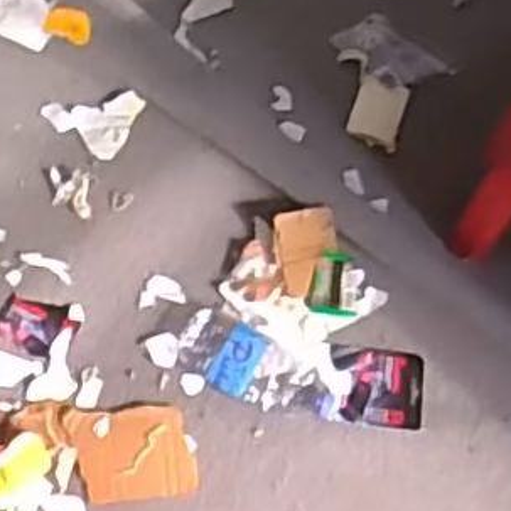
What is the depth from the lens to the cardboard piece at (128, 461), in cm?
124.9
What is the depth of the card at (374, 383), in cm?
129.0
